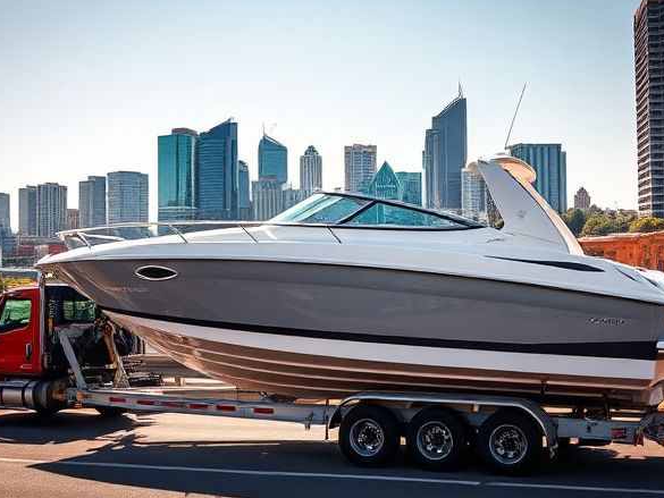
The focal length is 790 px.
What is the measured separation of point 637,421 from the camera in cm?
766

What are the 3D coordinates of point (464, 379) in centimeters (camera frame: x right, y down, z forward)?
(132, 130, 787)

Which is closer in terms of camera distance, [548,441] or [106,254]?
[548,441]

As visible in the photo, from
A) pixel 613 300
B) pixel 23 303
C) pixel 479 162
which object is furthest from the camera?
pixel 23 303

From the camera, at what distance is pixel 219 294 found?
8.49 metres

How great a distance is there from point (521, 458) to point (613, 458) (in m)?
1.71

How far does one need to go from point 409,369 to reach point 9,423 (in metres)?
6.18

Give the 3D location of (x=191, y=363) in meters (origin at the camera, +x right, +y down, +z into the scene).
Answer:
(-1.65, 1.35, 9.37)

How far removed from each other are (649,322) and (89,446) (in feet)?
21.1

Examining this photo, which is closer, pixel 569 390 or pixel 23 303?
pixel 569 390

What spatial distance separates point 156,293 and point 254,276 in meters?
1.27

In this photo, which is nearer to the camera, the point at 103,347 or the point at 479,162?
the point at 479,162

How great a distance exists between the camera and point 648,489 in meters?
7.04

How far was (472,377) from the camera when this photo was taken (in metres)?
7.84

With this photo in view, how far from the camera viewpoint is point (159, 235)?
29.9ft

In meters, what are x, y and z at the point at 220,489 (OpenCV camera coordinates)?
(-1.01, 2.20, 7.29)

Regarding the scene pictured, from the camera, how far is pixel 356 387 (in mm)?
8457

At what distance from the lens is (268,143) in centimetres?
4281

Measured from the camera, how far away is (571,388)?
7.78m

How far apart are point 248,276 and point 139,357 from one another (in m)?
3.78

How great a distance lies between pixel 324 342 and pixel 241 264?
3.87 ft

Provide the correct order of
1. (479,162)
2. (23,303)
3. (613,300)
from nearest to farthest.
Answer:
(613,300) → (479,162) → (23,303)

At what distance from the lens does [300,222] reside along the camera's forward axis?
28.6 feet
